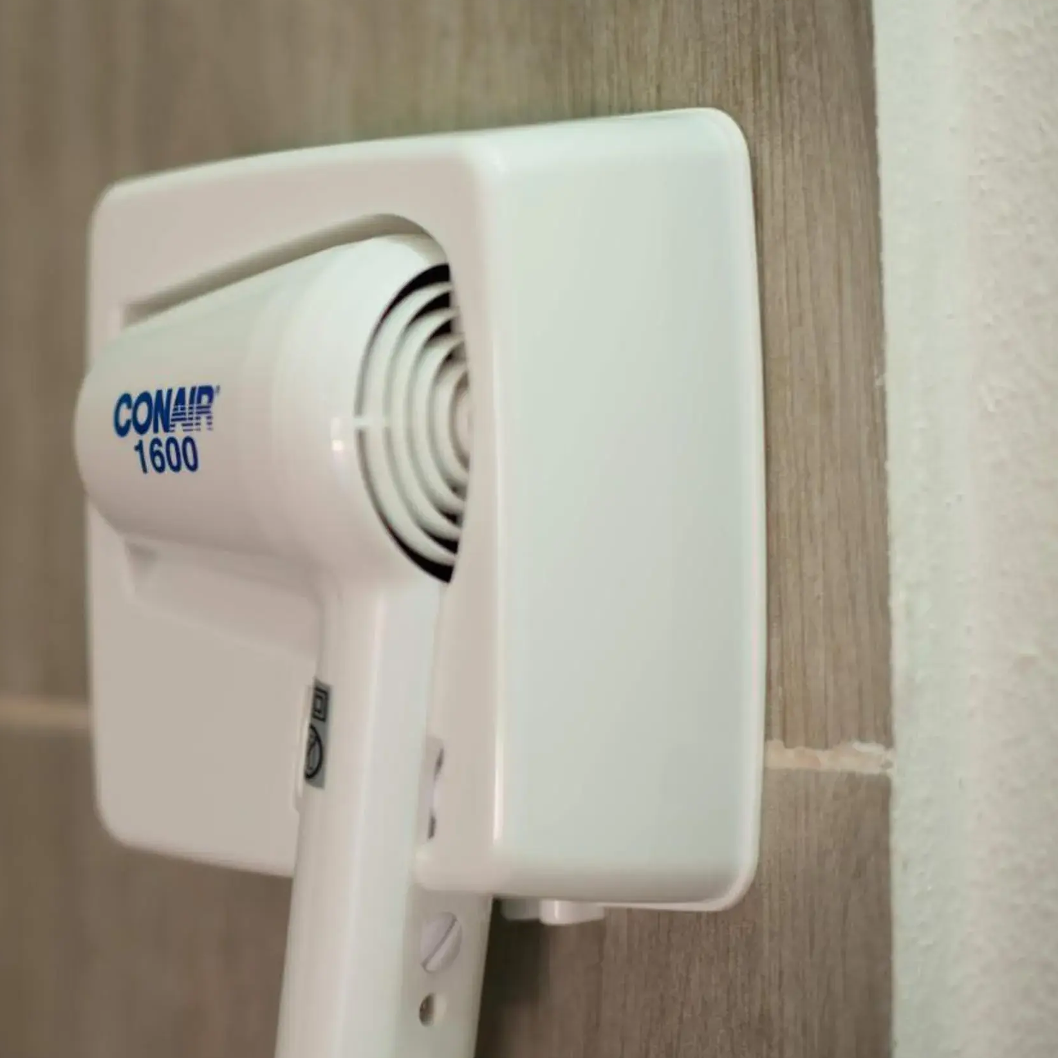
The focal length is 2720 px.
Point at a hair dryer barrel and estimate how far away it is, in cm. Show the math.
Location: (241, 407)
Edges: (110, 523), (426, 241)
Apparent span = sqrt((426 - 110)^2 + (523 - 241)^2) = 424 px
Real span ≈ 10.7 cm
Distance from the camera = focal length * real span / apparent span = 2720 * 10.7 / 424 = 68.6 cm
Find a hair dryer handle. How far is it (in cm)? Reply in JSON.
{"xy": [372, 865], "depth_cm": 66.0}
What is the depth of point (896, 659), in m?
0.659
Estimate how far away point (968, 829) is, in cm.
66.1
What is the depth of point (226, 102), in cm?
82.9
